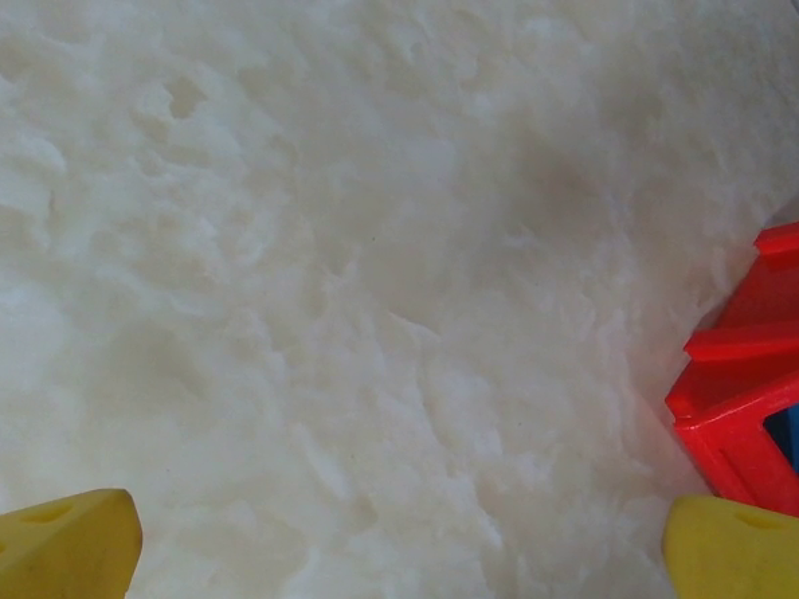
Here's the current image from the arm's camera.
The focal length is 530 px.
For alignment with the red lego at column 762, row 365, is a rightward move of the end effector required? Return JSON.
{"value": true}

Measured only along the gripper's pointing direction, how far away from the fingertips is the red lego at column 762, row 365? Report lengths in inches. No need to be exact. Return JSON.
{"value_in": 5}

